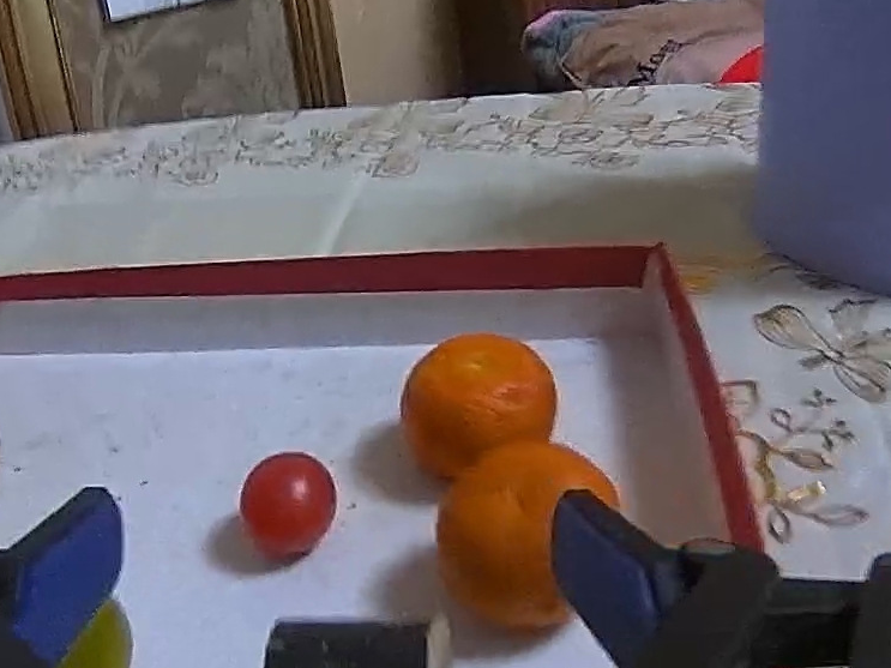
1. How far does the camera sit from the small red tomato @ 290,491?
A: 22 cm
B: 12 cm
C: 7 cm
D: 4 cm
A
2. Before the grasp: does the small red tomato @ 290,491 fit within a 4.7 cm grip aperture?
A: No
B: Yes
B
